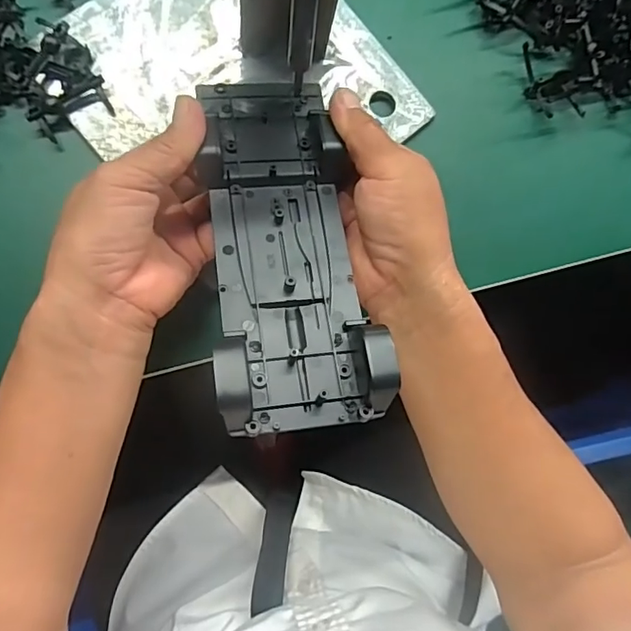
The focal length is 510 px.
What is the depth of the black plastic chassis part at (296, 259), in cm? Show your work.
Edges: (283, 84), (310, 429)
Actual size ≈ 17.3 cm
Apparent size = sqrt((310 - 283)^2 + (429 - 84)^2) = 346 px
Distance = focal length * actual size / apparent size = 510 * 17.3 / 346 = 25.5 cm
